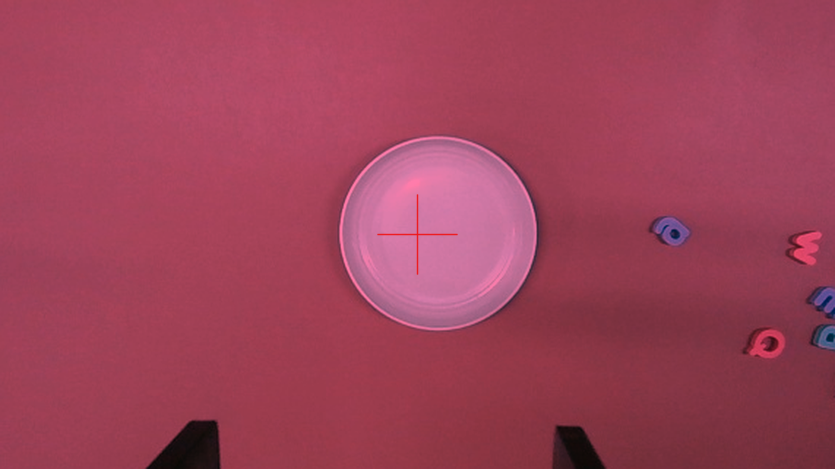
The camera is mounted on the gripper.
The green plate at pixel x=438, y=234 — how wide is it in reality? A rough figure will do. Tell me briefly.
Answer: 8 inches or so.
